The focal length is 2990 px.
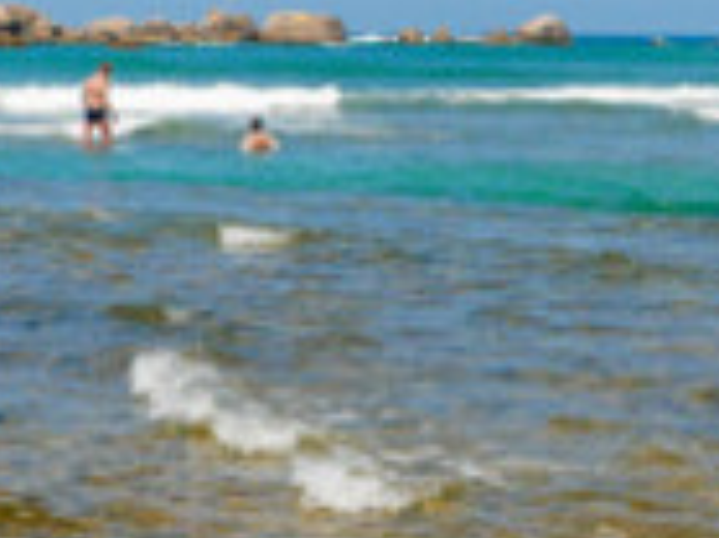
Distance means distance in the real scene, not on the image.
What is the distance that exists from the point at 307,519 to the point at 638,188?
57.6 feet

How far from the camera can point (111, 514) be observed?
7947mm

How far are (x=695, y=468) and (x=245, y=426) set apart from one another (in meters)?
1.60

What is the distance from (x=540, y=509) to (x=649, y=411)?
6.79 feet

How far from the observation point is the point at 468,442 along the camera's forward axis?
9277 millimetres

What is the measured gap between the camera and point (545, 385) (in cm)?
1076

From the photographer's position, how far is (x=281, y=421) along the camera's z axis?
9694mm

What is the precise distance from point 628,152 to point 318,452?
79.8 ft

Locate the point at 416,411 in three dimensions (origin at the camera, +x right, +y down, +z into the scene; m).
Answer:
(0.20, 0.47, 10.02)

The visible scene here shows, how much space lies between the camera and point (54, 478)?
8.58 m

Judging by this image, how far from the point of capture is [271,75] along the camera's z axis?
7169 centimetres

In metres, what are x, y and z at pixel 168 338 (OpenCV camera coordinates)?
(-0.78, 0.29, 12.46)

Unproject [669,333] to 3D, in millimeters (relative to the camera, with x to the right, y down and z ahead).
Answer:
(1318, 272, 12590)

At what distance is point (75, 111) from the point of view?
4723cm

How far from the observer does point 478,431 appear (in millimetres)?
9524

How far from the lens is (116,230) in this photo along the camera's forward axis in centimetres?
1943

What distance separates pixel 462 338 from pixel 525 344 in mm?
334
